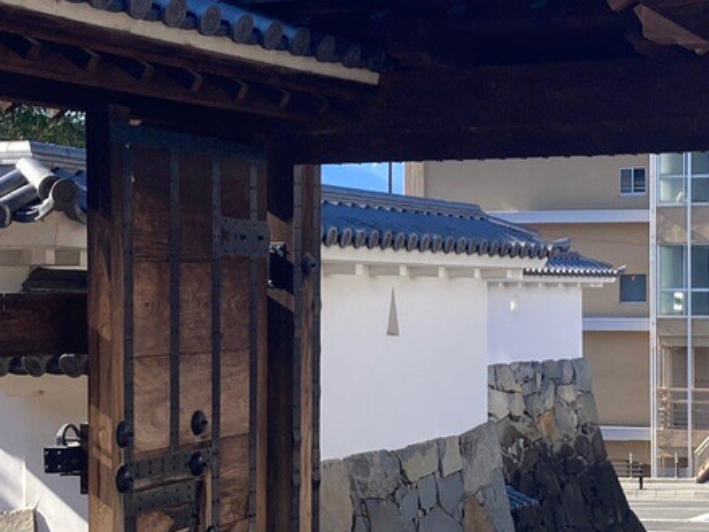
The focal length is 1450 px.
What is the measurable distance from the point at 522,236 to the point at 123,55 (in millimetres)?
12244

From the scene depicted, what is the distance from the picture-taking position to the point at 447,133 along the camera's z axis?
6.77 meters

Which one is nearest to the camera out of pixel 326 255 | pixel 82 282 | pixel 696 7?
pixel 696 7

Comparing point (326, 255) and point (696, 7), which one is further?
point (326, 255)

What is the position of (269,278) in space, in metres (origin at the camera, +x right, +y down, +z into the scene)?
(-0.42, 0.06, 7.42)

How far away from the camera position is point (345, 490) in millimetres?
11318

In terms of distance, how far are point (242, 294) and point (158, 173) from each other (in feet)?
2.89

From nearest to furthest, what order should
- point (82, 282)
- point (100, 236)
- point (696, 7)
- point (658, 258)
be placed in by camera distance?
point (696, 7) → point (100, 236) → point (82, 282) → point (658, 258)

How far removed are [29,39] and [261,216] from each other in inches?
83.5

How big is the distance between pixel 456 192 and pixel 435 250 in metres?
28.7

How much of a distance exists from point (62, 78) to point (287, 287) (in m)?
2.17

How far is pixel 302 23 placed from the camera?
641 cm

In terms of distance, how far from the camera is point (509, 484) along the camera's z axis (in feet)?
66.8

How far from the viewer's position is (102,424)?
6013mm

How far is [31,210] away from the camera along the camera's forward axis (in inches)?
290

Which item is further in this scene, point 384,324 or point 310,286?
point 384,324

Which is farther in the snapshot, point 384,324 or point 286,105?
point 384,324

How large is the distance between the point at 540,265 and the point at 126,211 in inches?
475

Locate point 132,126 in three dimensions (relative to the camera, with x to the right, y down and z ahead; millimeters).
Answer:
(-920, -581, 6188)

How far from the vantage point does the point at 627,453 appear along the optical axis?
39.9 m

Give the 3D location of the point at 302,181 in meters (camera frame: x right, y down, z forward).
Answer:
(-0.27, -0.44, 7.63)

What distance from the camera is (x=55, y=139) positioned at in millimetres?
12684

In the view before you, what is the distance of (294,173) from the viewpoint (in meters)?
7.50
